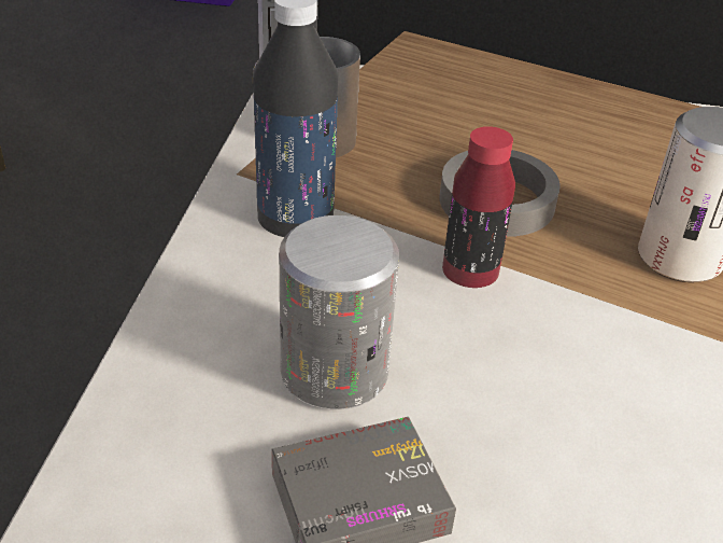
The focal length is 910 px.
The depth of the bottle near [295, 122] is 67.3 cm.
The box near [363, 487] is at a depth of 52.2 cm.
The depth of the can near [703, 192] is 66.6 cm.
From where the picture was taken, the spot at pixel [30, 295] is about 158.5 cm away.
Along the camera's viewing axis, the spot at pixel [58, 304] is 157.1 cm out.
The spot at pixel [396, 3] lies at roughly 122.7 cm from the camera.
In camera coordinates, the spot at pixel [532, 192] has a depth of 80.8 cm.
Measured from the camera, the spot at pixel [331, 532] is 49.8 cm away.
